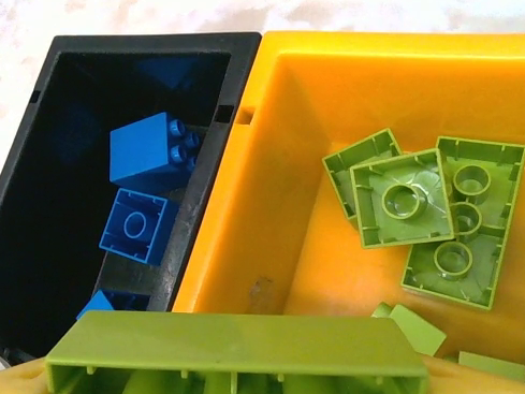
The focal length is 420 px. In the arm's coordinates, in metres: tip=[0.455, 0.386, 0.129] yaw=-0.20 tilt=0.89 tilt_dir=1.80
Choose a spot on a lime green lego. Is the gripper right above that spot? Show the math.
Lime green lego: at (151, 388)
Going straight down, the gripper lands at: (234, 372)
Error right in the picture: about -0.006 m
Error up in the picture: about -0.002 m
Picture right, in the arm's axes = (cos(yaw), sin(yaw)) = (cos(-0.20), sin(-0.20)) = (0.980, -0.199)
Picture up, in the arm's axes = (-sin(yaw), cos(yaw)) = (0.199, 0.980)
Move = error right * picture right + error up * picture up = -0.006 * (0.980, -0.199) + (-0.002) * (0.199, 0.980) = (-0.006, -0.001) m
Goal = tip + move = (0.455, 0.386) + (-0.006, -0.001) = (0.449, 0.385) m
Length of the move = sqrt((-0.006)^2 + (-0.001)^2) = 0.006 m
Lined up (within 0.02 m)? 0.006 < 0.02, so yes
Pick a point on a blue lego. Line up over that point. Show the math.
Blue lego: at (140, 224)
Going straight down, the gripper lands at: (234, 372)
Error right in the picture: about -0.087 m
Error up in the picture: about 0.066 m
Picture right, in the arm's axes = (cos(yaw), sin(yaw)) = (cos(-0.20), sin(-0.20)) = (0.980, -0.199)
Picture up, in the arm's axes = (-sin(yaw), cos(yaw)) = (0.199, 0.980)
Move = error right * picture right + error up * picture up = -0.087 * (0.980, -0.199) + 0.066 * (0.199, 0.980) = (-0.072, 0.082) m
Goal = tip + move = (0.455, 0.386) + (-0.072, 0.082) = (0.383, 0.468) m
Length of the move = sqrt((-0.072)^2 + 0.082^2) = 0.109 m
Lined up before the move (within 0.02 m)? 0.109 >= 0.02, so no
